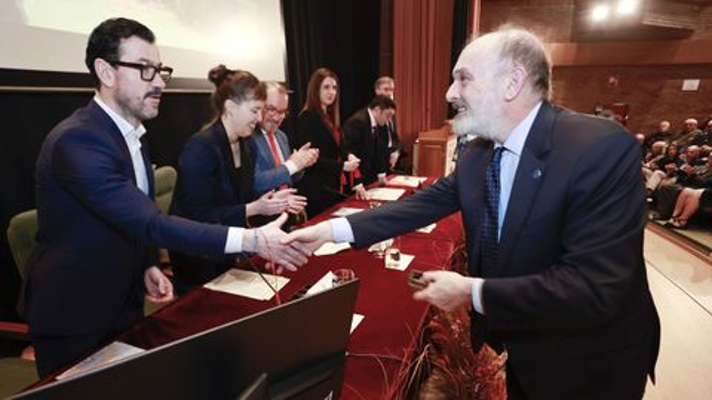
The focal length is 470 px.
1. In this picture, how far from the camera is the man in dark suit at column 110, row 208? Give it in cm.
128.1 centimetres.
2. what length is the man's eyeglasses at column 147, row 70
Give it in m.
Roughly 0.189 metres at its longest.
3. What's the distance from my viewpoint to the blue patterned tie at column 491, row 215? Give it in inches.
50.7 inches or so.
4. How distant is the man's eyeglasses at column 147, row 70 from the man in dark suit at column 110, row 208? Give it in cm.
About 44.7 centimetres, straight-line.
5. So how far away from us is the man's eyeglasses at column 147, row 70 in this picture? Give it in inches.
I'd say 56.5 inches.
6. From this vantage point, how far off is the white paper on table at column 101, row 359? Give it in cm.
Maybe 115.5 centimetres.
